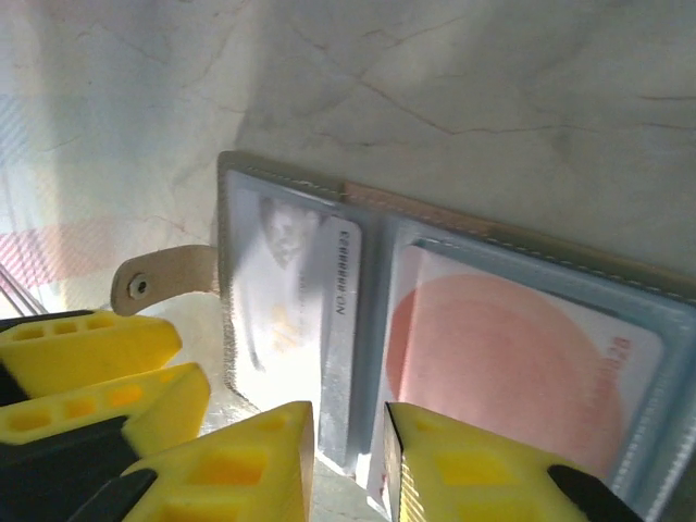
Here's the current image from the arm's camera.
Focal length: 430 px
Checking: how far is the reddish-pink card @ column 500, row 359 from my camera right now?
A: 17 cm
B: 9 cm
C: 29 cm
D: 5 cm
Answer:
B
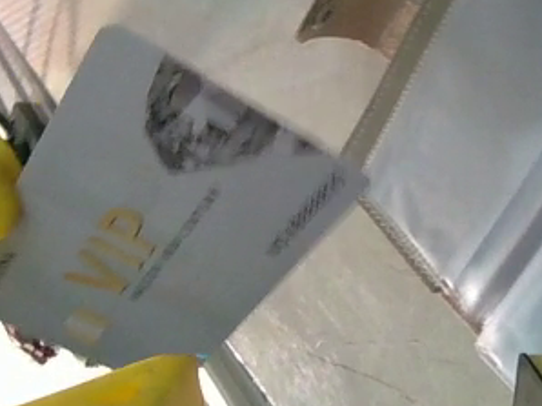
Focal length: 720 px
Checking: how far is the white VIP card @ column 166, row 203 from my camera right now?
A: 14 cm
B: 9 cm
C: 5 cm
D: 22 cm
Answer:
A
